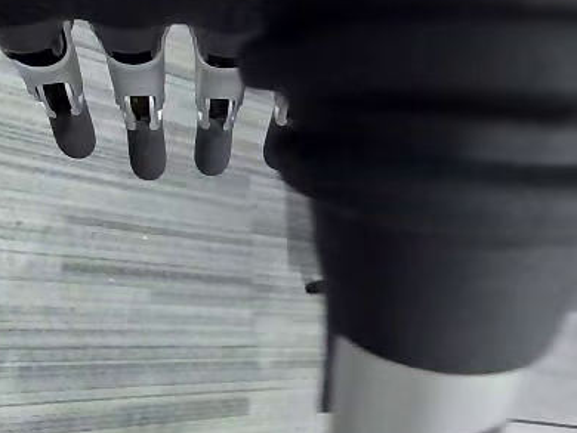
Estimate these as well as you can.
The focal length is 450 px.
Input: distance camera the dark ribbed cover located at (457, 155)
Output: about 5 cm
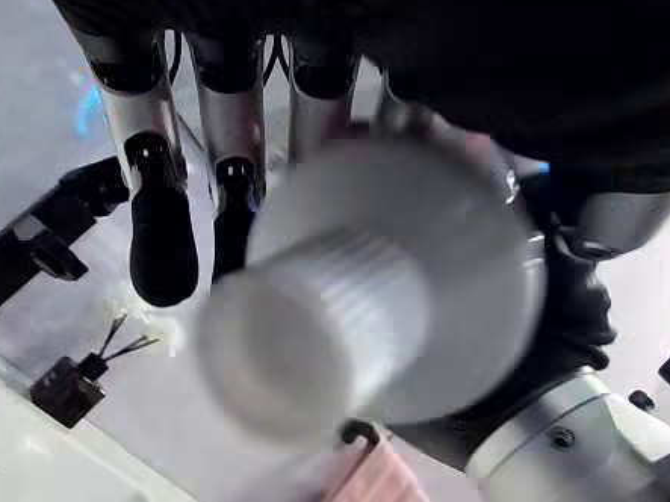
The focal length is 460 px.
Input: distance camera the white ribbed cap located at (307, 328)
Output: about 8 cm
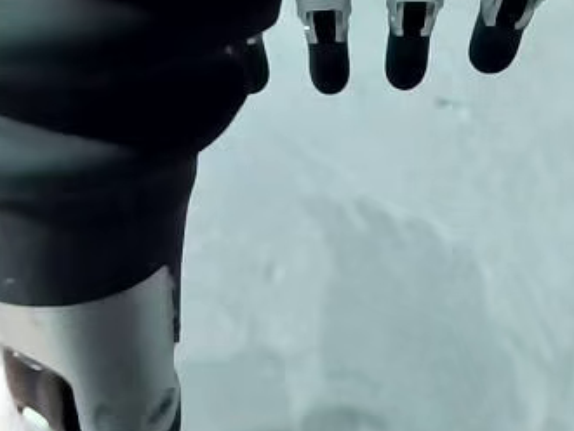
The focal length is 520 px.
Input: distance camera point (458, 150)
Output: about 29 cm
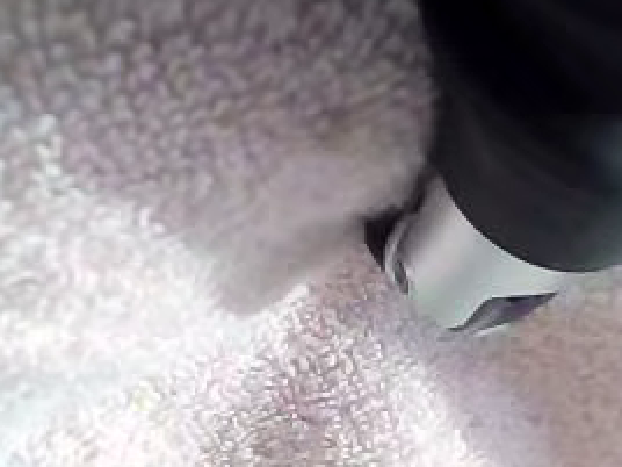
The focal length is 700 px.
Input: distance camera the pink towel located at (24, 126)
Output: about 10 cm
